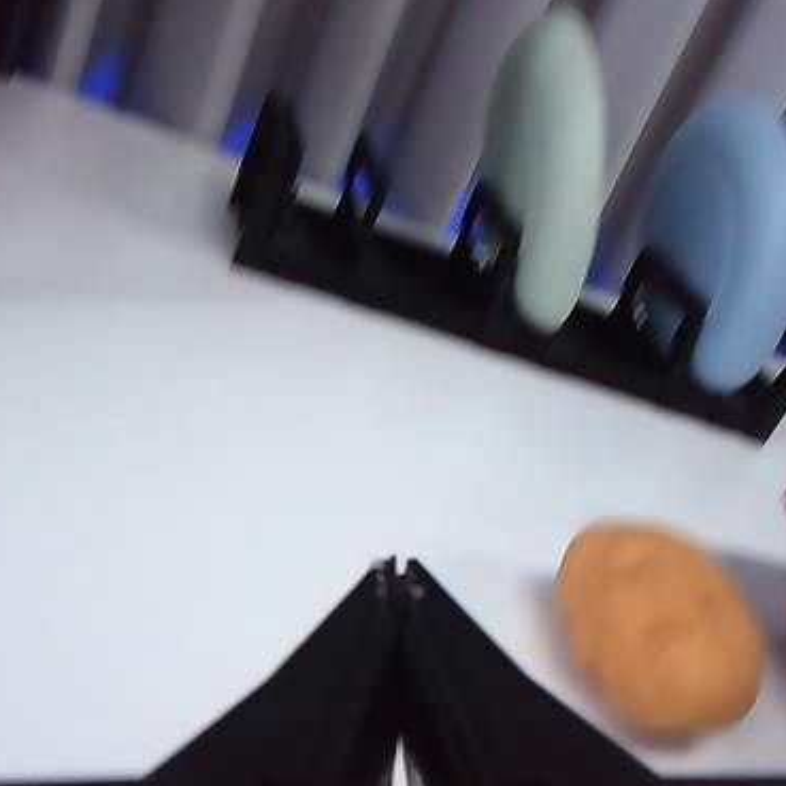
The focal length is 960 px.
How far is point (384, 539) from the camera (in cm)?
39.7
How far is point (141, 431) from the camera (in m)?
0.389
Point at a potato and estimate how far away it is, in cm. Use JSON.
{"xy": [661, 627], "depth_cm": 33.0}
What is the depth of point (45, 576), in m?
0.302
